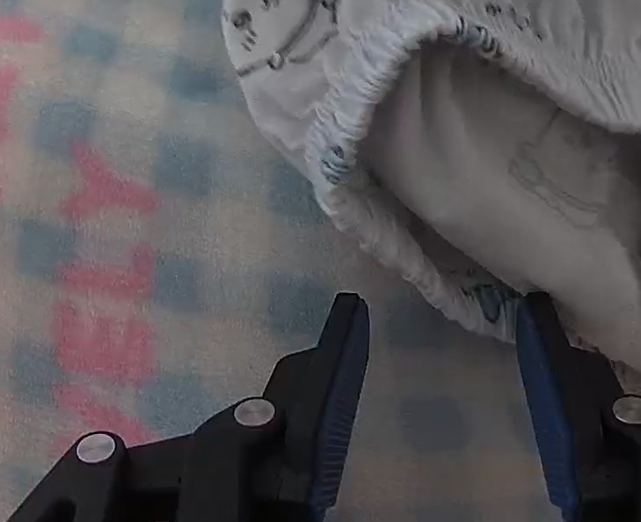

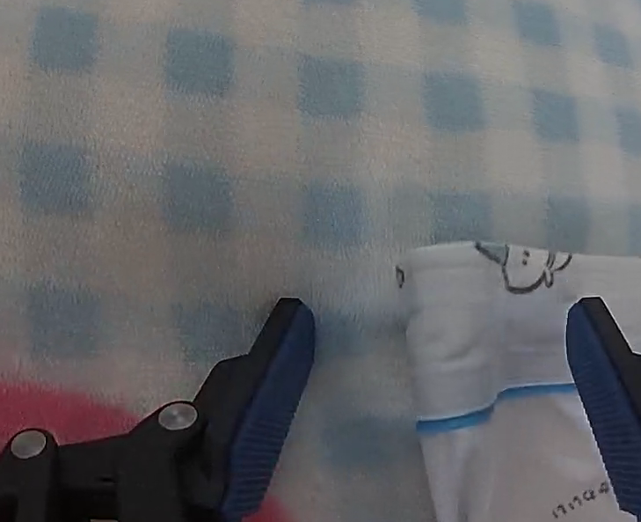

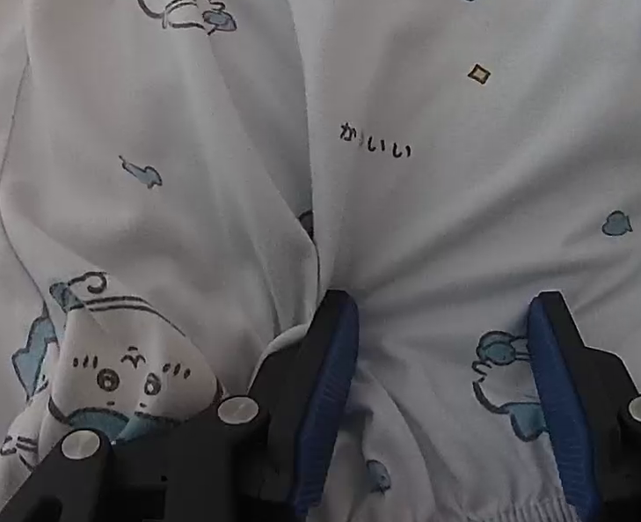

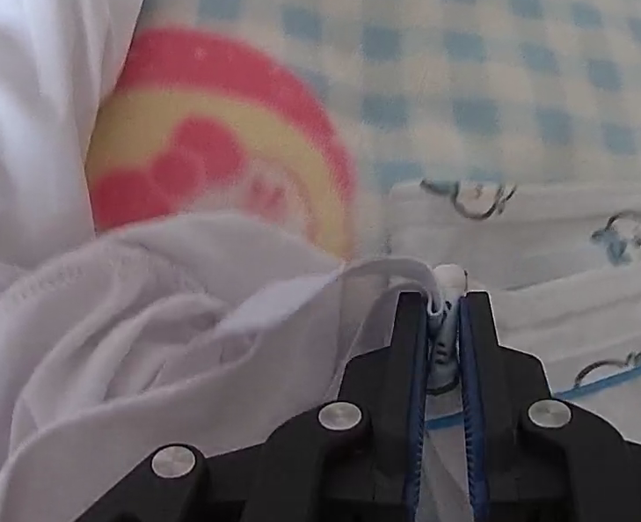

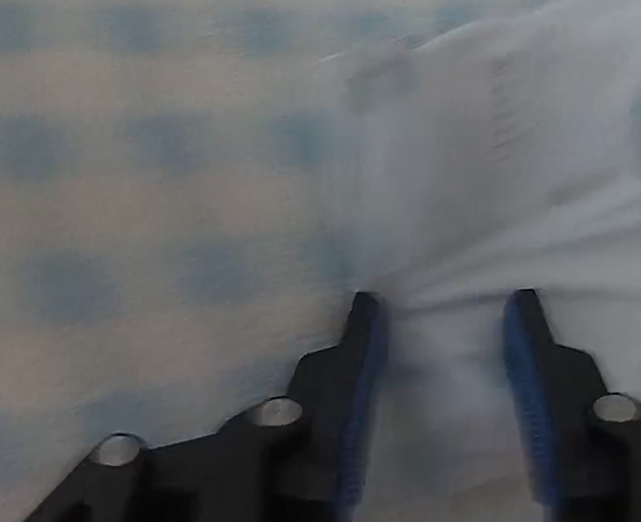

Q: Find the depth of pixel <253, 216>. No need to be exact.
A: 10 cm.
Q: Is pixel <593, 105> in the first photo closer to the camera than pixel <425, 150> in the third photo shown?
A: Yep.
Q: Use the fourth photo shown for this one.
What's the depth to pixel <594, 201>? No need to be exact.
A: 17 cm.
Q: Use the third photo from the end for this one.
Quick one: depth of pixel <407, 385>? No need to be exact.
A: 12 cm.
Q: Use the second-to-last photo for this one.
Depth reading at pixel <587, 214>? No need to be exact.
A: 17 cm.
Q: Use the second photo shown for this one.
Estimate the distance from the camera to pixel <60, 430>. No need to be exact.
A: 9 cm.
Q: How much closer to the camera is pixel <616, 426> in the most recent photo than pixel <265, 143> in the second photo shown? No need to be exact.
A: 4 cm.
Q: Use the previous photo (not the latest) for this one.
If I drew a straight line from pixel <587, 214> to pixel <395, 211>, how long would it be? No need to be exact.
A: 7 cm.
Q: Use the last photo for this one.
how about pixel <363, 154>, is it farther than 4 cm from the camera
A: Yep.
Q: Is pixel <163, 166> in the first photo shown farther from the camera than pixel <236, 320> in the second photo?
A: Yep.
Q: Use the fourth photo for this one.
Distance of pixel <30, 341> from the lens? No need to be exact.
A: 11 cm.
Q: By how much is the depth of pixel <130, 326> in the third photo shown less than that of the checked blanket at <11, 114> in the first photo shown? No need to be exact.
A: 2 cm.
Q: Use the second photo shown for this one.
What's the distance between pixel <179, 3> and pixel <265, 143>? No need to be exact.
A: 4 cm.
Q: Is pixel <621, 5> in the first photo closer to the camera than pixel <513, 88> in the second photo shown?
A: Yep.
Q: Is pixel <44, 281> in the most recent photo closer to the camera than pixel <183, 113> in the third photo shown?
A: Yep.
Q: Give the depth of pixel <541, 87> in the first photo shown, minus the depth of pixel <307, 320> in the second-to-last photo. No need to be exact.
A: -3 cm.
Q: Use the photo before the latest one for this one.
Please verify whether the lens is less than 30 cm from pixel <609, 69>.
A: Yep.
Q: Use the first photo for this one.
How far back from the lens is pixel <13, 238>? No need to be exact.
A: 11 cm.
